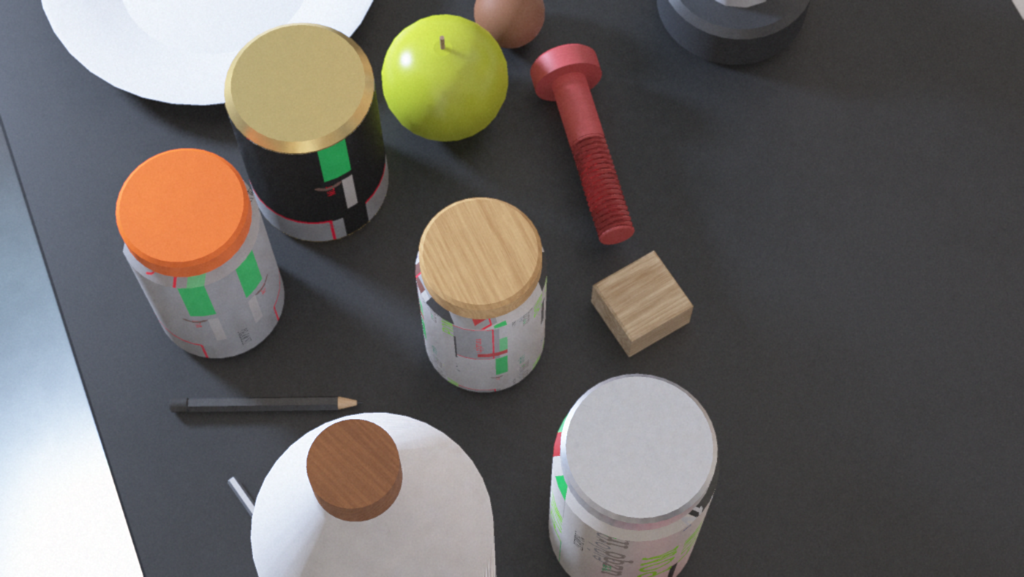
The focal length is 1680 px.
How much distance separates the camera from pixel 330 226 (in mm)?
891

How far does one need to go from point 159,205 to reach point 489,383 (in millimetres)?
190

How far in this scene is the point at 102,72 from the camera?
92.8cm

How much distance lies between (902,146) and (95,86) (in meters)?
0.454

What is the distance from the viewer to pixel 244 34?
0.958 metres

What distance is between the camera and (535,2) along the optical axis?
0.931 meters

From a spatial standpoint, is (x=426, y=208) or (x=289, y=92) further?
(x=426, y=208)

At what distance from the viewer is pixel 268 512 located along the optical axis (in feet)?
1.957

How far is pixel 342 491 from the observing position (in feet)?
1.751

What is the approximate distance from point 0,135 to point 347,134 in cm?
130.0

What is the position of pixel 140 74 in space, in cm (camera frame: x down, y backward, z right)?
(-11.9, -93.4, -20.7)

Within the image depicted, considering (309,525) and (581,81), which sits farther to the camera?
(581,81)

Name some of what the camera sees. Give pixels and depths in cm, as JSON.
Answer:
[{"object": "jar", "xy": [482, 293], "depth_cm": 77.6}]

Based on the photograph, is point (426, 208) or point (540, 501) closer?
point (540, 501)

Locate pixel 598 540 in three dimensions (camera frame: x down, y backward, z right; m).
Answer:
(0.111, -0.741, 0.038)

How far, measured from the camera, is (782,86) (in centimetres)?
94.8

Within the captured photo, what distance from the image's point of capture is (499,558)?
84.2 cm

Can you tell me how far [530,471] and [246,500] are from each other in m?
0.145
